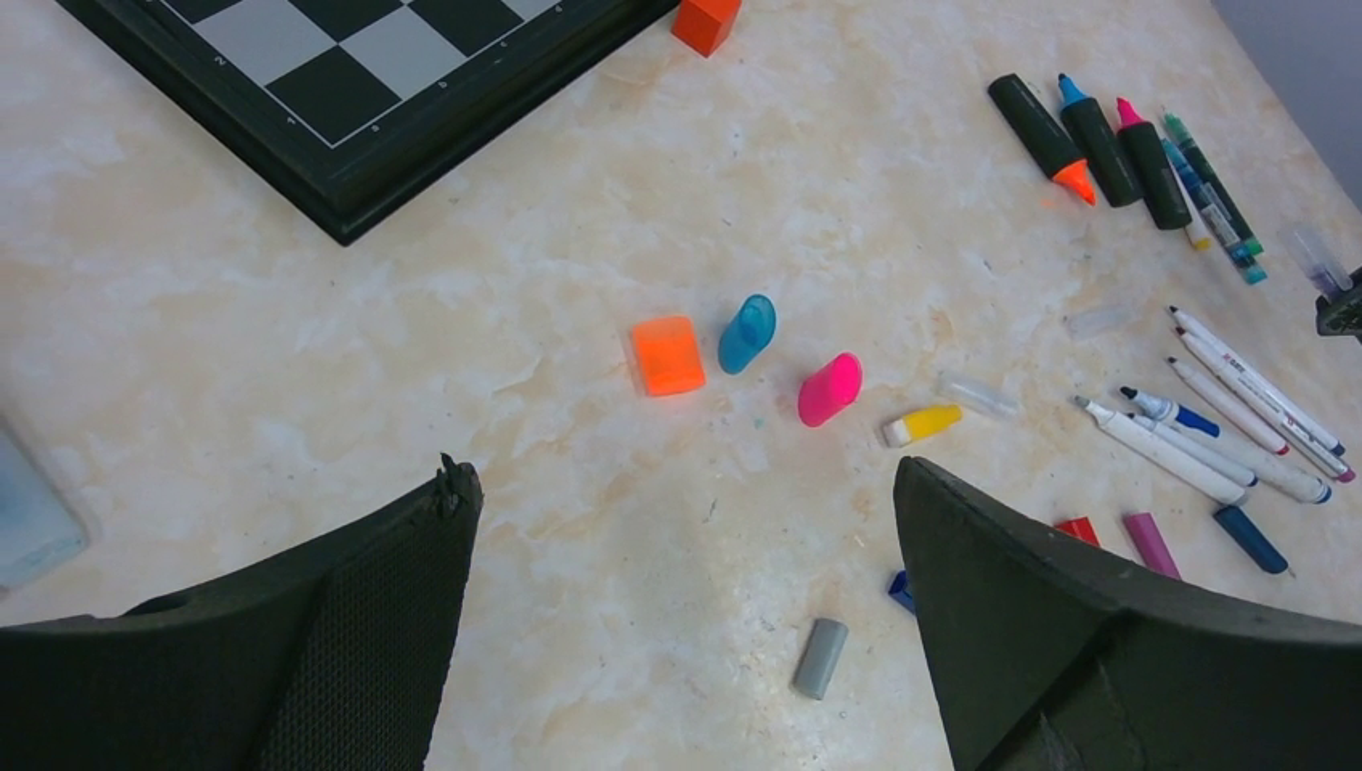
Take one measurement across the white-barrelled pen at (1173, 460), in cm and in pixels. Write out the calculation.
Physical size: about 10.9 cm
Edges: (1075, 400), (1242, 502)
Apparent size = sqrt((1242 - 1075)^2 + (502 - 400)^2) = 196 px
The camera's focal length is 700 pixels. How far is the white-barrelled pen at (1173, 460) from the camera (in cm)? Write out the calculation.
Depth = focal length * physical size / apparent size = 700 * 10.9 / 196 = 38.9 cm
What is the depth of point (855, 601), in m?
0.298
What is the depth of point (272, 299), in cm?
27.1
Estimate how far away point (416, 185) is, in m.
0.303
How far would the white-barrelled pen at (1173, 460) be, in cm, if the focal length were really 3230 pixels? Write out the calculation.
Depth = focal length * physical size / apparent size = 3230 * 10.9 / 196 = 179.6 cm
